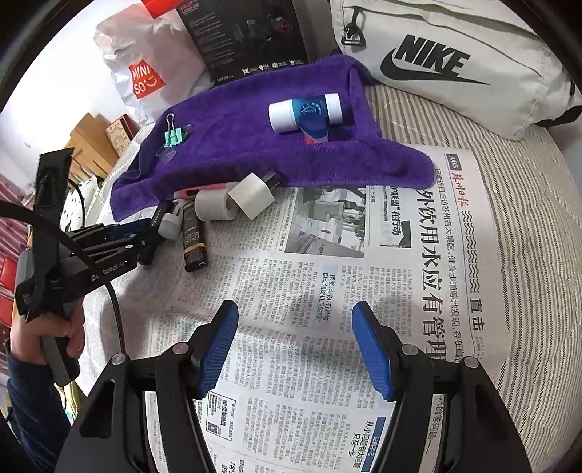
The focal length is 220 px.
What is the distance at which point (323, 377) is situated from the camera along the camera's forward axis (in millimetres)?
125

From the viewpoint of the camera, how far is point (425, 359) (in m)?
0.065

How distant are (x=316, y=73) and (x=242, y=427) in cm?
41.2

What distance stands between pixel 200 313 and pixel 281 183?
0.438 ft

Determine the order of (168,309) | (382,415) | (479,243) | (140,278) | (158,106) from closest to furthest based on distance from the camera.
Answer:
(382,415), (479,243), (168,309), (140,278), (158,106)

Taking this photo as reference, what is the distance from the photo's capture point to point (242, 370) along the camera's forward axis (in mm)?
136

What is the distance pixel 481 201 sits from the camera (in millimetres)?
141

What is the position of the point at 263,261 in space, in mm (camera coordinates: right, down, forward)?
(-26, 11, 175)

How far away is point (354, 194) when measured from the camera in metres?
0.180

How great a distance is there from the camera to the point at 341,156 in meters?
0.164

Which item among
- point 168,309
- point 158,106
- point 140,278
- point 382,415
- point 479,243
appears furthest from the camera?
point 158,106

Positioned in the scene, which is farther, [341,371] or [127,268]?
[127,268]

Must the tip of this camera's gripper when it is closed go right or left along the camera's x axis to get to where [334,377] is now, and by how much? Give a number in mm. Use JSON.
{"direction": "right", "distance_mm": 23}

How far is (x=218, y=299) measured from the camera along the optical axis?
168 mm

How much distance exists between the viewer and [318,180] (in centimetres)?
18.6

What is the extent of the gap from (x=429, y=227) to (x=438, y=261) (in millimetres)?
28

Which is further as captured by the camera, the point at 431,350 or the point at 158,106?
the point at 158,106

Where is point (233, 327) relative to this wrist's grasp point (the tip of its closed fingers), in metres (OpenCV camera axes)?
(-0.033, 0.005, -0.022)

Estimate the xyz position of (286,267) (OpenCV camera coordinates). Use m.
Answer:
(-0.007, 0.015, 0.168)

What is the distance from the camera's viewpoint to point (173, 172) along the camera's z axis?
20.1cm

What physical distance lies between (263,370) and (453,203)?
0.641 ft

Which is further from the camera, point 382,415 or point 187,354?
point 382,415

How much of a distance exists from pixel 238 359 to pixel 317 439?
80mm

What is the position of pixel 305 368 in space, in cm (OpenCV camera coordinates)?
(0.6, 7.8, 13.0)

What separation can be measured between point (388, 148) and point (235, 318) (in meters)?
0.156

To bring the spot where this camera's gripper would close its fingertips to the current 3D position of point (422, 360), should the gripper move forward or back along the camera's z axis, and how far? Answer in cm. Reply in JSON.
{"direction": "back", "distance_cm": 6.4}

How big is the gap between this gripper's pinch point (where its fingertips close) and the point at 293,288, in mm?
31
